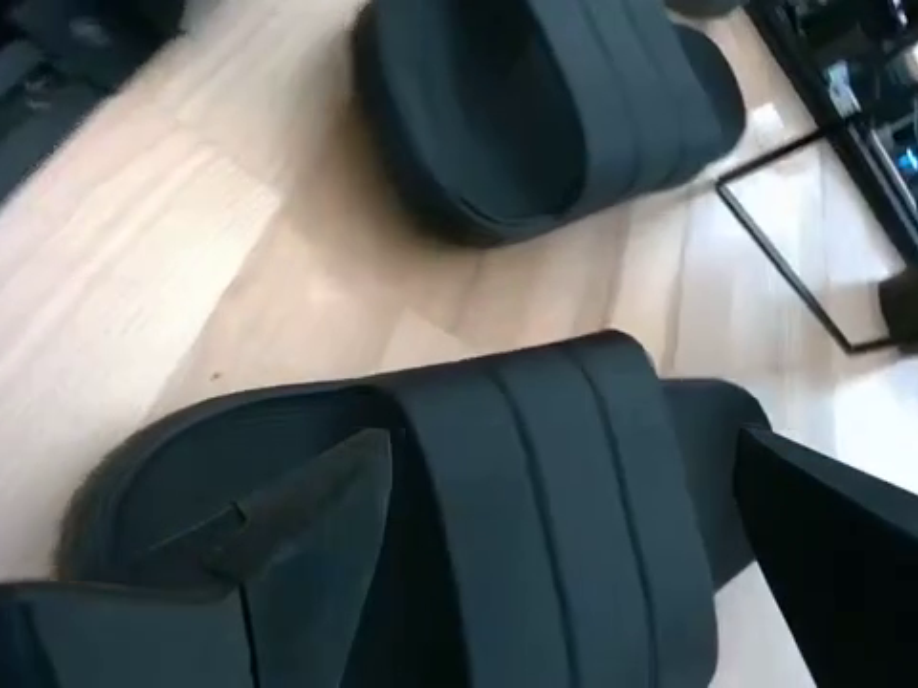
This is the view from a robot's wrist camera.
How far forward along the gripper's axis does the broad strap at x=547, y=488 sit relative to the gripper's fingertips in cm? Number only.
Answer:
2.5
